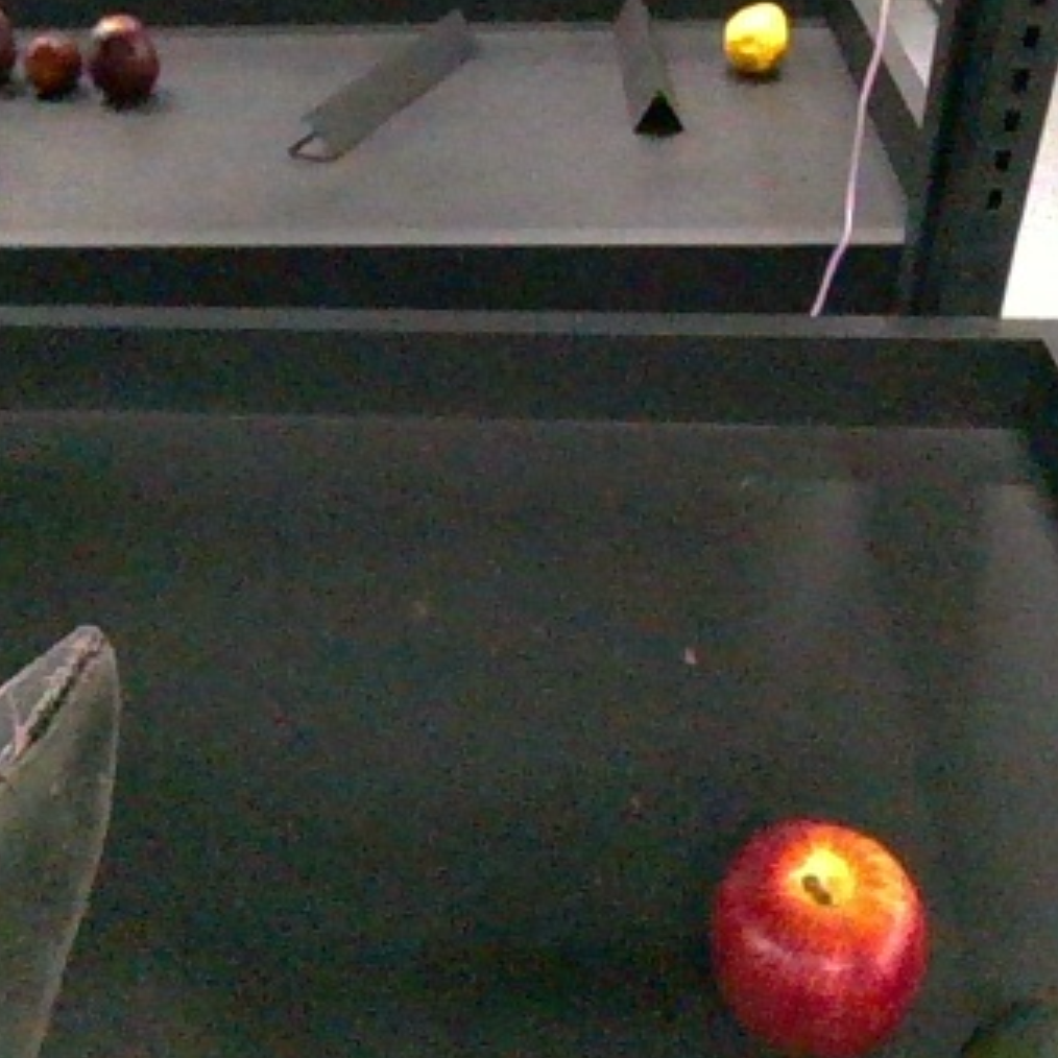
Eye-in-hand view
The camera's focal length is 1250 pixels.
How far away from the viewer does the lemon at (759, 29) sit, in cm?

About 133.0 cm.

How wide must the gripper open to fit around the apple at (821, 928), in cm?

About 7.7 cm.

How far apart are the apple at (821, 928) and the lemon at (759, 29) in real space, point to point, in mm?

About 1072 mm.

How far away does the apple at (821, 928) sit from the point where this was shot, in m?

About 0.444 m.

